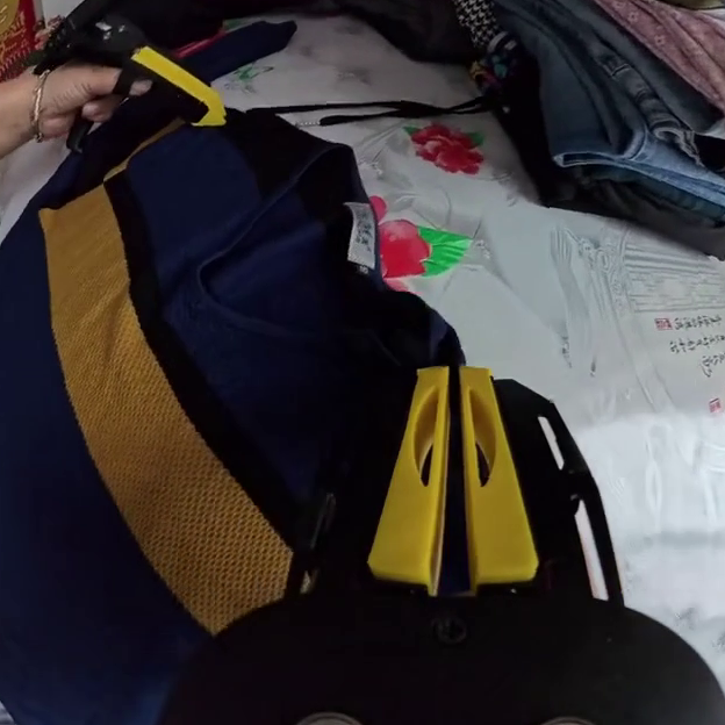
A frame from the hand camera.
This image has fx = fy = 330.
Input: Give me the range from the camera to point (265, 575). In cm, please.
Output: Approximately 16.6 centimeters.
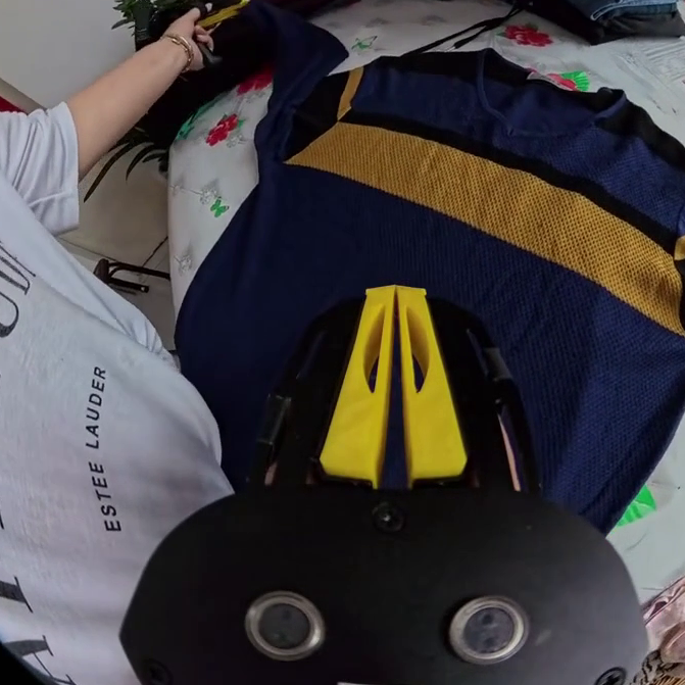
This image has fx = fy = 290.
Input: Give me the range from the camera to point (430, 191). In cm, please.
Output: Approximately 25.5 centimeters.
